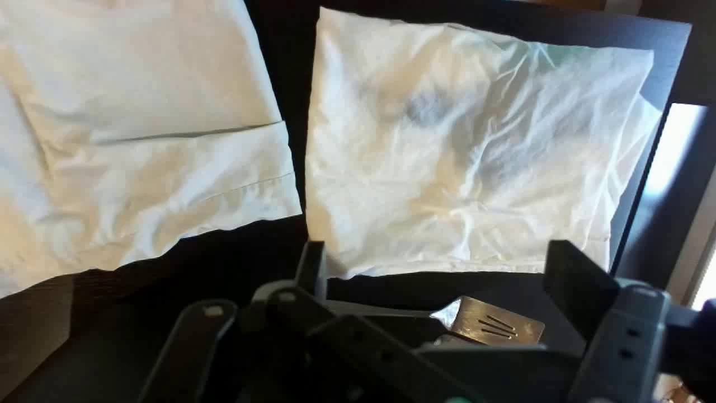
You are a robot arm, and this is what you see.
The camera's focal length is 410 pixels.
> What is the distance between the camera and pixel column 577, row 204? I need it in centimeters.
approx. 45 centimeters
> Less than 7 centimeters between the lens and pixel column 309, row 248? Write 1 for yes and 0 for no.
0
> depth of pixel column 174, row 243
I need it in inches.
approx. 14 inches
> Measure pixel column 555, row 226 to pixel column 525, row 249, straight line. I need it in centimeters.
approx. 4 centimeters
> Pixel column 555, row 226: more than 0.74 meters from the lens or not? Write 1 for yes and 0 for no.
0
